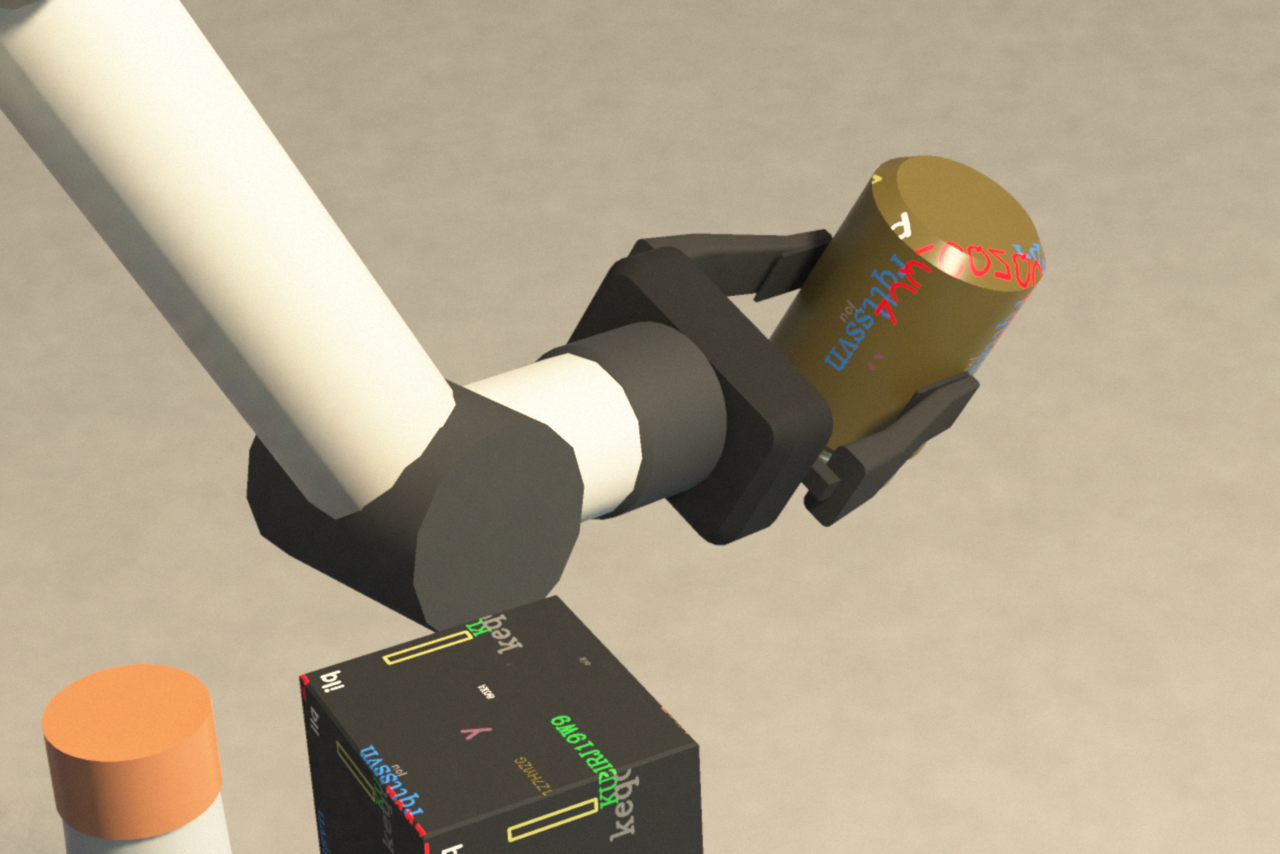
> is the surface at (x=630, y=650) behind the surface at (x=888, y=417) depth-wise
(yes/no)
Yes.
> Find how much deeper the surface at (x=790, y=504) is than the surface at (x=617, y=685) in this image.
Approximately 166.0 centimeters.
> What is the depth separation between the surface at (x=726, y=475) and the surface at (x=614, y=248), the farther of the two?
Approximately 187.7 centimeters.
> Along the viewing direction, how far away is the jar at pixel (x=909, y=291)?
Approximately 94.3 centimeters.
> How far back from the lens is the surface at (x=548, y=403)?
Approximately 83.3 centimeters.
